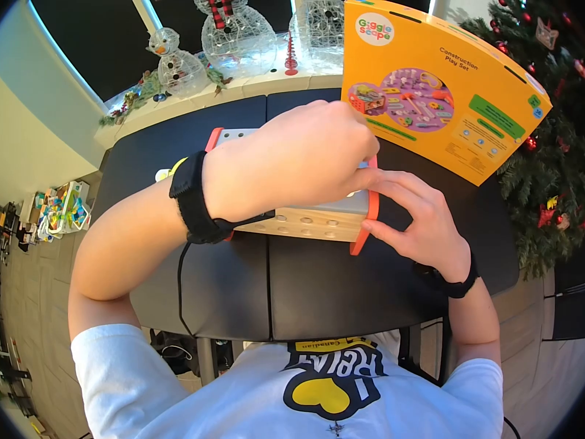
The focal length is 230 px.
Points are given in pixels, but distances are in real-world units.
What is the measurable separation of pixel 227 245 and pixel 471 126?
21.49 inches

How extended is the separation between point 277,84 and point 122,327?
1.370 metres

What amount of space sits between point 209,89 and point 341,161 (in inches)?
54.96

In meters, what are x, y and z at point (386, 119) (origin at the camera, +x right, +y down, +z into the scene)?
(0.206, -0.213, 0.421)

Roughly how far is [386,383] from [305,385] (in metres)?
0.114

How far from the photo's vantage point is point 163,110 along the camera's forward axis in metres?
1.224

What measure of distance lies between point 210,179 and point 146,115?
167.8 centimetres

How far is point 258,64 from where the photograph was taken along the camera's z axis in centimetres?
109.1

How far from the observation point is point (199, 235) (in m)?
0.150

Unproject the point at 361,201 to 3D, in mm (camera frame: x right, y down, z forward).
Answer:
(85, -21, 265)

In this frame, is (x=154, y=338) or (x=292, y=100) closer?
(x=292, y=100)

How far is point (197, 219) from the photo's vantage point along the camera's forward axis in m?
0.142

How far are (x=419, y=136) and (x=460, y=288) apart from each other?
0.333m

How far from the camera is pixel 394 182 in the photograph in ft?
0.762

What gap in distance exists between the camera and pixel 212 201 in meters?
0.140

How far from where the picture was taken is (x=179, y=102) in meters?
1.186

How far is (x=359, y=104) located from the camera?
423 mm

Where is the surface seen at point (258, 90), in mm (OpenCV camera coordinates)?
(-208, -803, 1221)

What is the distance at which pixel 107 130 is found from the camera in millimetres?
1309
